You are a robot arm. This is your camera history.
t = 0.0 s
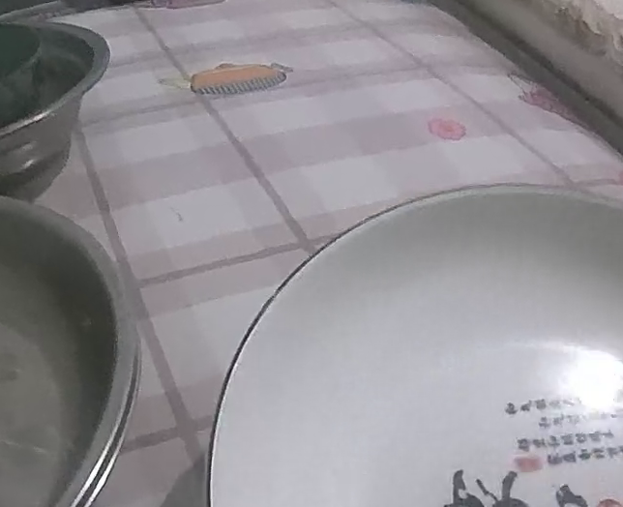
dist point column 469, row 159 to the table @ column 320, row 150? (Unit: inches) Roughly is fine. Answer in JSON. {"answer_in": 3}
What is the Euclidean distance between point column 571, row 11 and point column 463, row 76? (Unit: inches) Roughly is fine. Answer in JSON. {"answer_in": 4}
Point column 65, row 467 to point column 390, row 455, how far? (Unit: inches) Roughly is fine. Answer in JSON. {"answer_in": 4}
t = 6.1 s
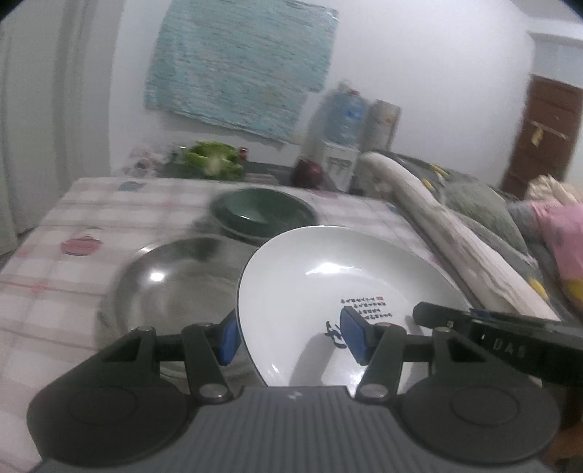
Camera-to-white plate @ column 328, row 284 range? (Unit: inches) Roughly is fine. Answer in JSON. {"answer_in": 8}
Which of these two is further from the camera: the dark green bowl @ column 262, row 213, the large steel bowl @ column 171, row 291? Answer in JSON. {"answer": "dark green bowl"}
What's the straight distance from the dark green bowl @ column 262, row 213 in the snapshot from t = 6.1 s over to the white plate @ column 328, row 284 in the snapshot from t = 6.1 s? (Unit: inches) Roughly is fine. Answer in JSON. {"answer_in": 10}
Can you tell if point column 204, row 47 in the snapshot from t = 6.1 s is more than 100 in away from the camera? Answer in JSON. {"answer": false}
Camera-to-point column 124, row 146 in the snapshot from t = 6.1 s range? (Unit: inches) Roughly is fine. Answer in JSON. {"answer_in": 61}
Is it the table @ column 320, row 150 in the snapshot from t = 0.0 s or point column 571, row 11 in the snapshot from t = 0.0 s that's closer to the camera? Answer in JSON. {"answer": "table @ column 320, row 150 in the snapshot from t = 0.0 s"}
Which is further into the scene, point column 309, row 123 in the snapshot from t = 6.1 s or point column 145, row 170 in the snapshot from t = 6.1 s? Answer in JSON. {"answer": "point column 309, row 123 in the snapshot from t = 6.1 s"}
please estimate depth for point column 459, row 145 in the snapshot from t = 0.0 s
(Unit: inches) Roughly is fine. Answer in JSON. {"answer_in": 15}
